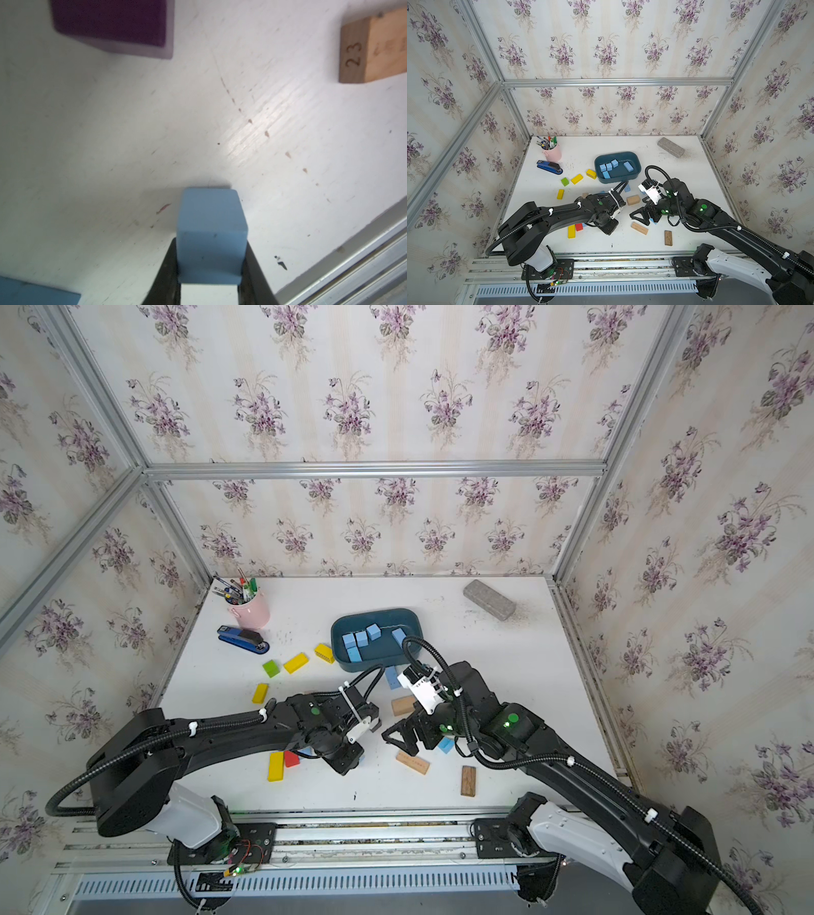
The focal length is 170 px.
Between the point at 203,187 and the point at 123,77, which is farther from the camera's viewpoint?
the point at 203,187

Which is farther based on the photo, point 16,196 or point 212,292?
point 212,292

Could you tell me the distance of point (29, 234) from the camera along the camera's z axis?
9.9 cm

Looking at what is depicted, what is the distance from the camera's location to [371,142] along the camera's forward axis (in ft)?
0.32

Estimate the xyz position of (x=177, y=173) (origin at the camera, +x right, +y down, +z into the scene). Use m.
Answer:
(-0.014, 0.011, 0.094)

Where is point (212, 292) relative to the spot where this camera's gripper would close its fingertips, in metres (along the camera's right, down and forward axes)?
(0.003, 0.049, 0.034)

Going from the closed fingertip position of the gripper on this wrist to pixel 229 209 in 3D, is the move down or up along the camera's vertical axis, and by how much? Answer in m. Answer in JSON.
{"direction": "up", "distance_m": 0.023}

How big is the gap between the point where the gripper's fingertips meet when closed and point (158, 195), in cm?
4.0

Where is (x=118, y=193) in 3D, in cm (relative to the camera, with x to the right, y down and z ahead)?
(-4.6, 2.1, 9.6)

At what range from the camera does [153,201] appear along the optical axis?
9.9 centimetres

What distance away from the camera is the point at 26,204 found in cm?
9.3

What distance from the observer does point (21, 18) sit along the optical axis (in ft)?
0.22

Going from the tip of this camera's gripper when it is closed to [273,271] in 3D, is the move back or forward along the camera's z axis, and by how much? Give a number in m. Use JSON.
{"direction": "forward", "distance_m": 0.033}

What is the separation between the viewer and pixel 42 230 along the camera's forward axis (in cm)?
9.9

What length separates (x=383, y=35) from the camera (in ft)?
0.22

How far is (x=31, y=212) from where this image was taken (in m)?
0.10

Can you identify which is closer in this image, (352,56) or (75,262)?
(352,56)

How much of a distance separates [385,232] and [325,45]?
14.1 centimetres

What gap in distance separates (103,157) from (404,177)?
18.7 centimetres

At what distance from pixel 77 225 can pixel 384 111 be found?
183mm

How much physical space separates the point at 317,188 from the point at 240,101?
74 millimetres

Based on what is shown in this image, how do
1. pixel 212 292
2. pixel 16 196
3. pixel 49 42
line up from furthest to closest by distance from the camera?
pixel 212 292 → pixel 16 196 → pixel 49 42

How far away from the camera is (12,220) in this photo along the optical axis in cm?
9.6

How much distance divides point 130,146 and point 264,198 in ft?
0.27

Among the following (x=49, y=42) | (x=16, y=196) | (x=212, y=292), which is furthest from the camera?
(x=212, y=292)

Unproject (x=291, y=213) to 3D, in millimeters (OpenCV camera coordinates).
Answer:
(58, 38, 111)
